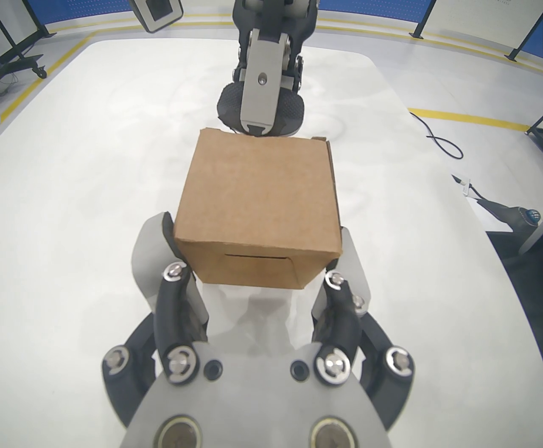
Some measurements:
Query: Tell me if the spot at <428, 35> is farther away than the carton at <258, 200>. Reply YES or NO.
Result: YES
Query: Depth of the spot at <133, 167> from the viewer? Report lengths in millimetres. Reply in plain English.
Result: The distance between the lens and the spot at <133, 167> is 216 millimetres.
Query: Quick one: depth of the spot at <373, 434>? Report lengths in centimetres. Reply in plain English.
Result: In this image, the depth of the spot at <373, 434> is roughly 4.4 centimetres.
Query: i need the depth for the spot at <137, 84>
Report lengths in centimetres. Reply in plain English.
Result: The spot at <137, 84> has a depth from the camera of 30.0 centimetres.
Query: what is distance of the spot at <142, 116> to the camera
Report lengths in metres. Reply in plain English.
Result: The camera is separated from the spot at <142, 116> by 0.262 metres.
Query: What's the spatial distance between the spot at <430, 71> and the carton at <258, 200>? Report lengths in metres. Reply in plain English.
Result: distance from the spot at <430, 71> to the carton at <258, 200> is roughly 2.653 metres
